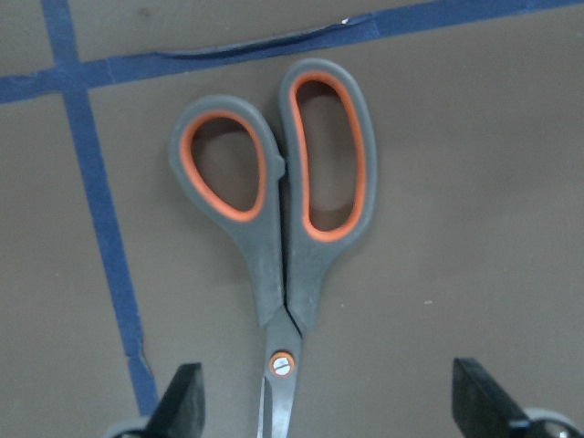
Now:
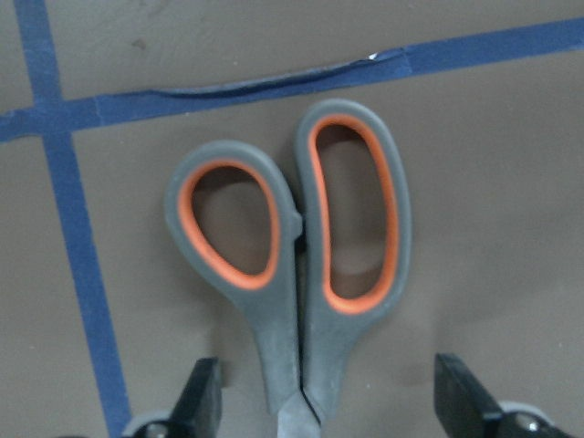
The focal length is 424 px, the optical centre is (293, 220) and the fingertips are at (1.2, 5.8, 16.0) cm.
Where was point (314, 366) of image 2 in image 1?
[295, 286]
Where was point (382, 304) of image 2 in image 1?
[352, 233]
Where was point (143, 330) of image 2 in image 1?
[152, 258]
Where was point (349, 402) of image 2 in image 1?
[326, 316]
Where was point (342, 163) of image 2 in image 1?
[319, 115]
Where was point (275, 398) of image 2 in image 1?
[262, 313]
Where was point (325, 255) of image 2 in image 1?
[304, 192]
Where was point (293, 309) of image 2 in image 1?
[277, 238]
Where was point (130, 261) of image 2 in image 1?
[139, 199]
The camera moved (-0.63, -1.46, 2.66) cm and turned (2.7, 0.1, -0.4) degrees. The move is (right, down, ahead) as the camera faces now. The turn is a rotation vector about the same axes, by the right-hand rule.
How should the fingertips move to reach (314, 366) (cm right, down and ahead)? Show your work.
Same point in image 1: (295, 286)
Lens distortion: small
Corrected for the turn = (295, 286) rotated by (-2.7, -0.1, 0.4) degrees = (294, 307)
Shift in y = 307 - 366 = -59 px
Pixels from centre = 307 - 220 = 87 px
Depth = (focal length * move down - pixels from centre * move ahead) / shift = (424 * (-1.46) - 87 * 2.66) / (-59) = (-619.04 - 231.42) / (-59) = -850.46 / (-59) = 14.4 cm
Right of the camera = (x - centre x) * depth / focal length = (314 - 293) * 14.4 / 424 = 0.7 cm
Down from the camera = (y - centre y) * depth / focal length = (366 - 220) * 14.4 / 424 = 5.0 cm
From the fingertips = (right, down, depth) - fingertips = (0.7, 5.0, 14.4) - (1.2, 5.8, 16.0) = (-0.5, -0.8, -1.6) cm
If I closed now, would that point be between the fingertips? yes
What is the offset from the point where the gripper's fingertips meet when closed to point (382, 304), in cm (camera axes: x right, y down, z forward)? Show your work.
Same point in image 1: (352, 233)
Lens distortion: small
Corrected for the turn = (352, 233) rotated by (-2.7, -0.1, 0.4) degrees = (351, 253)
Shift in y = 253 - 304 = -51 px
Pixels from centre = 253 - 220 = 33 px
Depth = (focal length * move down - pixels from centre * move ahead) / shift = (424 * (-1.46) - 33 * 2.66) / (-51) = (-619.04 - 87.78) / (-51) = -706.82 / (-51) = 13.9 cm
Right of the camera = (x - centre x) * depth / focal length = (382 - 293) * 13.9 / 424 = 2.9 cm
Down from the camera = (y - centre y) * depth / focal length = (304 - 220) * 13.9 / 424 = 2.8 cm
From the fingertips = (right, down, depth) - fingertips = (2.9, 2.8, 13.9) - (1.2, 5.8, 16.0) = (1.7, -3.0, -2.1) cm
If I closed now, would that point be between the fingertips? no
